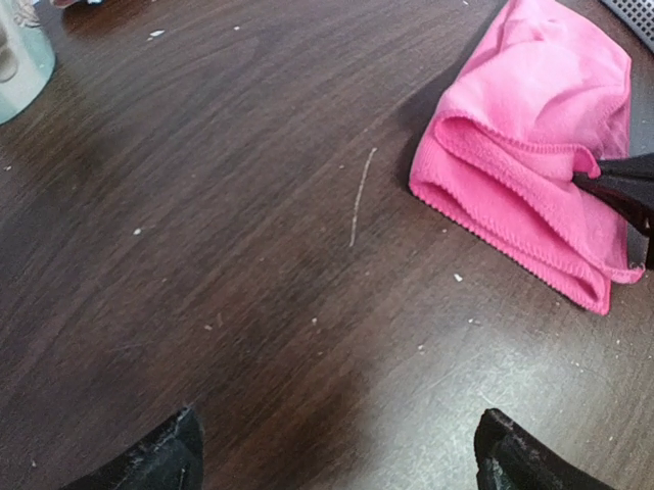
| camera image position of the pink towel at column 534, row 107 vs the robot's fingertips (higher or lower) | Higher |
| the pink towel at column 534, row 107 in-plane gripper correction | Right by 5 inches, then up by 4 inches |
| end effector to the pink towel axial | 6 inches |
